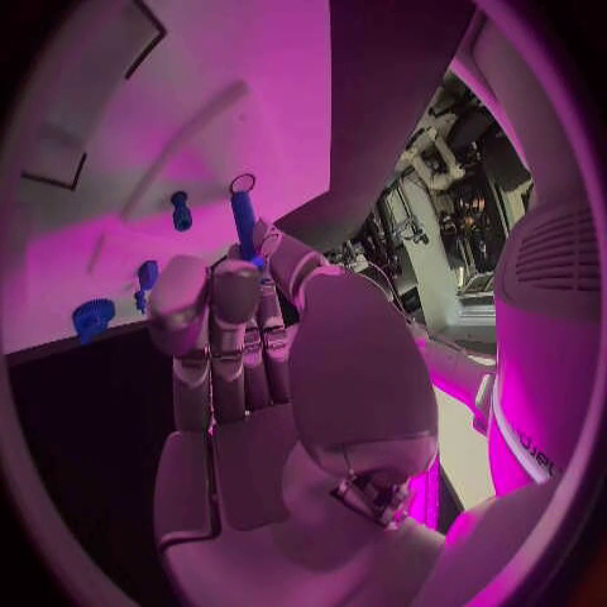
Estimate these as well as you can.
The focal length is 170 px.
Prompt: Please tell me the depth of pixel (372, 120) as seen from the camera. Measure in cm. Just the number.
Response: 11.8

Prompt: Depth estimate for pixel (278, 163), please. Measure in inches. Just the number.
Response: 5.1

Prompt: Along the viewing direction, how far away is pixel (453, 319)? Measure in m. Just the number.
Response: 2.268

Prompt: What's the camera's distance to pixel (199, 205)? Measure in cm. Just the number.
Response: 11.6

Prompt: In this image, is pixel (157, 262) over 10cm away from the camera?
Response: Yes.

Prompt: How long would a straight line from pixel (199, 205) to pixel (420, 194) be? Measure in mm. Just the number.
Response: 3238

